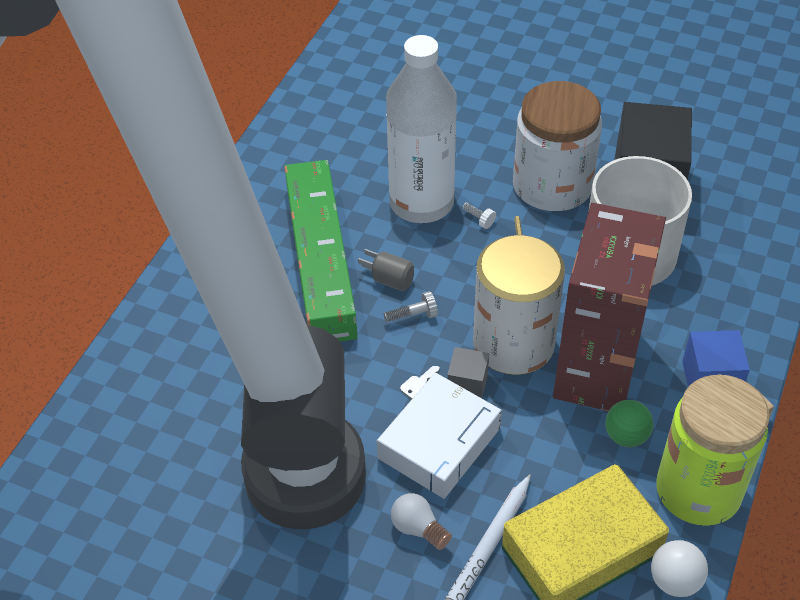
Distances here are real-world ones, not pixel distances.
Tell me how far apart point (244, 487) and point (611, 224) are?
0.373 m

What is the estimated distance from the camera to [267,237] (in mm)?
792

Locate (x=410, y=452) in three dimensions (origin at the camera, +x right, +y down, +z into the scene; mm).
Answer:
(9, 125, 1006)

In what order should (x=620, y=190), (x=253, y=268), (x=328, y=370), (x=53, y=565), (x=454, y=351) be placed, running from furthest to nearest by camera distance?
(x=620, y=190) → (x=454, y=351) → (x=53, y=565) → (x=328, y=370) → (x=253, y=268)

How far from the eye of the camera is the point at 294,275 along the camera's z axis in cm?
116.9

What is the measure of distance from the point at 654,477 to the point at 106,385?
1.588ft

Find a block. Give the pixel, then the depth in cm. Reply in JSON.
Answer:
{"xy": [469, 370], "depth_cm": 105.6}

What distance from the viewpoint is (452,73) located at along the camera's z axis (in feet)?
4.438

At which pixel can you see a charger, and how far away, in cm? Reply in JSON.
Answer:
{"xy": [389, 269], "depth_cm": 113.5}

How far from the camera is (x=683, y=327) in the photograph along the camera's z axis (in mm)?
1121

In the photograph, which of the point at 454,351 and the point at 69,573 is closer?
the point at 69,573

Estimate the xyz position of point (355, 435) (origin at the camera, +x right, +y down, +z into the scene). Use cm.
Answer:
(-3.7, 11.2, 101.1)

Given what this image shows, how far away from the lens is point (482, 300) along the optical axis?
1035 millimetres

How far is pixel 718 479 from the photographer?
3.053ft

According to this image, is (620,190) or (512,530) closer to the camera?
(512,530)

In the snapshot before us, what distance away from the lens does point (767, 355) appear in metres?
1.099

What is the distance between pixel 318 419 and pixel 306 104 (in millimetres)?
532

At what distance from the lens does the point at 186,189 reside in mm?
719

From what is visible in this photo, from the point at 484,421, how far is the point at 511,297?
107 mm
